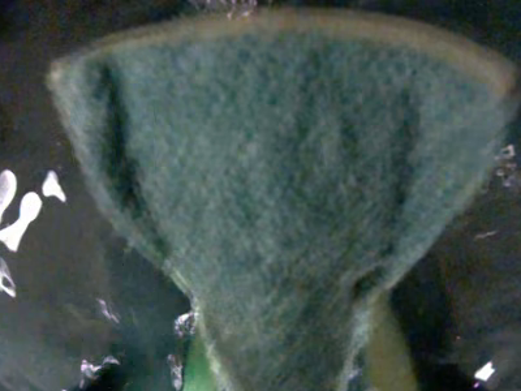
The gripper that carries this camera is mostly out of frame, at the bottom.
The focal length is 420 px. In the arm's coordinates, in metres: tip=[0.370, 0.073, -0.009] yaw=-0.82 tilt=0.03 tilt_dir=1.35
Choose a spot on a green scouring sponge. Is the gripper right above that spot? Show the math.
Green scouring sponge: pixel (292, 196)
Spot straight below the gripper: (276, 385)
Error right in the picture: about 0.003 m
Error up in the picture: about 0.048 m
Picture right, in the arm's axes = (cos(yaw), sin(yaw)) = (cos(-0.82), sin(-0.82)) = (0.682, -0.731)
Picture up, in the arm's axes = (-sin(yaw), cos(yaw)) = (0.731, 0.682)
Move = error right * picture right + error up * picture up = 0.003 * (0.682, -0.731) + 0.048 * (0.731, 0.682) = (0.037, 0.031) m
Target = tip + move = (0.370, 0.073) + (0.037, 0.031) = (0.407, 0.104) m
Distance to move = sqrt(0.037^2 + 0.031^2) = 0.048 m
Lined up (within 0.02 m)? 0.048 >= 0.02, so no
